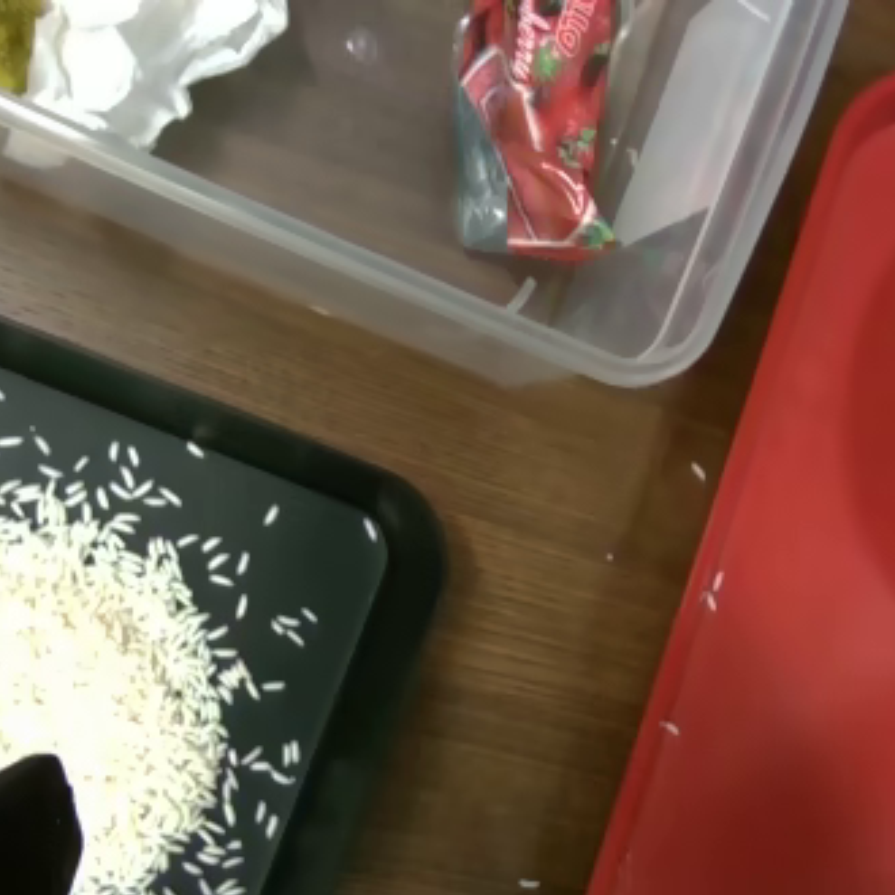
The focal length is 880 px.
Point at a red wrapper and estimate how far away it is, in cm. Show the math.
Location: (535, 42)
Edge pixels: (459, 130), (598, 130)
Size in the image = 598 - 459 = 139 px
Actual size ≈ 4.2 cm
Depth = focal length · actual size / size in the image = 880 · 4.2 / 139 = 26.6 cm
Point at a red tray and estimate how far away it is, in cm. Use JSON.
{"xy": [842, 679], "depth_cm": 30.4}
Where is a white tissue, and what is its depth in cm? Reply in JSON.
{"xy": [123, 52], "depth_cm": 21.2}
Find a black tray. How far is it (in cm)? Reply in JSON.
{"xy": [378, 570], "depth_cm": 26.2}
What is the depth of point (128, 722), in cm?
24.1
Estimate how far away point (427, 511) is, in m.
0.27
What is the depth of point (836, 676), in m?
0.30
